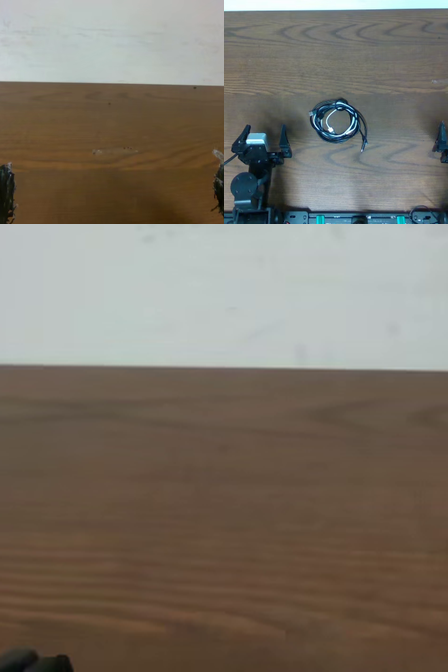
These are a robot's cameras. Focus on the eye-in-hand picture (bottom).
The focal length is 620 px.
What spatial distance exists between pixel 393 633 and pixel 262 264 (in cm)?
37.1

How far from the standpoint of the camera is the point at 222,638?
319 mm

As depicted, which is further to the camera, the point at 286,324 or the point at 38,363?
the point at 38,363

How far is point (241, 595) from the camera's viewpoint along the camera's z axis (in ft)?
1.133

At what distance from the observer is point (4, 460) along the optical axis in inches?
19.74

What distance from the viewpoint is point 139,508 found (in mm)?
430

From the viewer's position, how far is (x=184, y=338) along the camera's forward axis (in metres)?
0.617

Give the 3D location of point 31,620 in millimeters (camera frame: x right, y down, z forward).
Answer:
(-100, 92, 349)

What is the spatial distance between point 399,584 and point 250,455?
0.175m

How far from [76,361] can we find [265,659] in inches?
16.93

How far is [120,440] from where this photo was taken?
1.690 feet

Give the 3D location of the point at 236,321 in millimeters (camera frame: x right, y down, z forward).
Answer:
(15, -120, 596)

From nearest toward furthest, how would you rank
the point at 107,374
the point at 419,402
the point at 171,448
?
the point at 171,448
the point at 419,402
the point at 107,374

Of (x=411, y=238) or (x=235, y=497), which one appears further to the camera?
(x=411, y=238)

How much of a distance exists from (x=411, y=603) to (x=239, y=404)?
0.901 ft

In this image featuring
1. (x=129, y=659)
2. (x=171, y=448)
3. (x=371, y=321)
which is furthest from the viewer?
(x=371, y=321)

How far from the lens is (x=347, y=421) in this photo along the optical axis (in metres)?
0.508

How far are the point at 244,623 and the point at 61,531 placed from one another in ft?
0.488

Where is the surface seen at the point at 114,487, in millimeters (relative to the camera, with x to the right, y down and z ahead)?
(-74, 28, 454)

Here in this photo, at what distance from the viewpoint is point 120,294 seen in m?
0.608

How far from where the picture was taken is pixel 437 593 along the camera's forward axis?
12.83 inches

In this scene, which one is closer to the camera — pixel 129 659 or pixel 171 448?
pixel 129 659

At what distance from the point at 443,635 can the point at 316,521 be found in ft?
0.392
